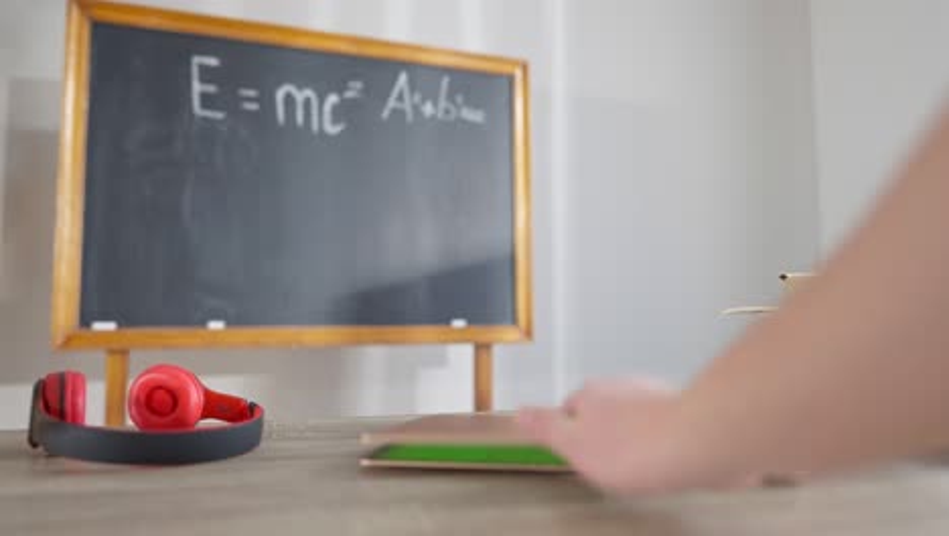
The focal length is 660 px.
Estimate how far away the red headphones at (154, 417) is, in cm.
55.8
